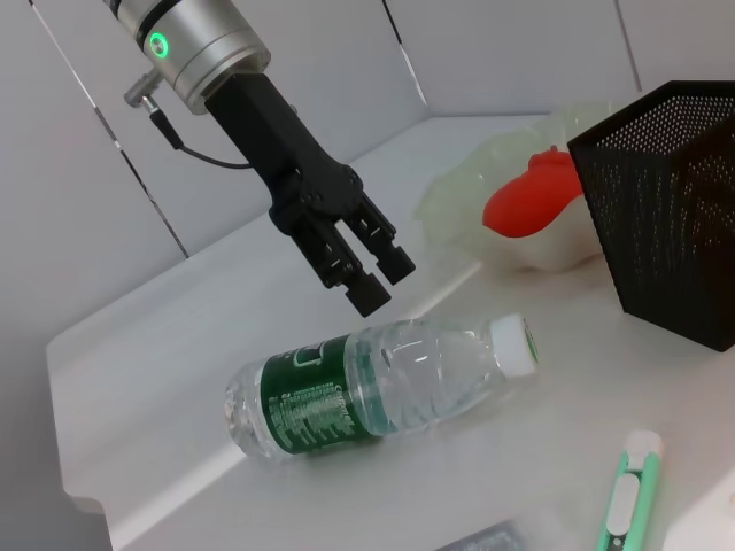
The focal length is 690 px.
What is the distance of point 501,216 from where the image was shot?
0.480 metres

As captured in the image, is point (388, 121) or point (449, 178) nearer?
point (449, 178)

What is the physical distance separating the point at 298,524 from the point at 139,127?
64.7 cm

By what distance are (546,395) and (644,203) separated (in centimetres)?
11.2

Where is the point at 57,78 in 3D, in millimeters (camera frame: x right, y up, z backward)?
(-369, 231, -818)

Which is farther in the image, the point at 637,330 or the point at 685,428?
the point at 637,330

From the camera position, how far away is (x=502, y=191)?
0.497 metres

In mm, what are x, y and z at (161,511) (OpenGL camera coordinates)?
(-131, -144, -430)

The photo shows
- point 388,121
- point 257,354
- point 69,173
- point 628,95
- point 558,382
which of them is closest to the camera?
point 558,382

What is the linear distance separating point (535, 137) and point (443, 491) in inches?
13.62

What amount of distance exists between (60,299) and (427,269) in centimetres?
52.2

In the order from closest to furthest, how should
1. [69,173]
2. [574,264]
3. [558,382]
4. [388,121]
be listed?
[558,382] < [574,264] < [69,173] < [388,121]

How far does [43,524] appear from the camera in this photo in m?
0.907

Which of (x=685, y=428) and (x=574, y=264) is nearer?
(x=685, y=428)

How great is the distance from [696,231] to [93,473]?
16.95 inches

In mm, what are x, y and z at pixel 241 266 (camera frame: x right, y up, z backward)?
(-151, 11, -786)

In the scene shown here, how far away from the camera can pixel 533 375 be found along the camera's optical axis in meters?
0.391

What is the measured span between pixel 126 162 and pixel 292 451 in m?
0.607

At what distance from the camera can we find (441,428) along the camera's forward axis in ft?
1.260

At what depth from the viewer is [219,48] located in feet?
1.212

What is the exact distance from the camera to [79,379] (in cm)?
69.1

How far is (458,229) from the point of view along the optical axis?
0.525 meters

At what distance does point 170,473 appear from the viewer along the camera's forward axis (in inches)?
18.28
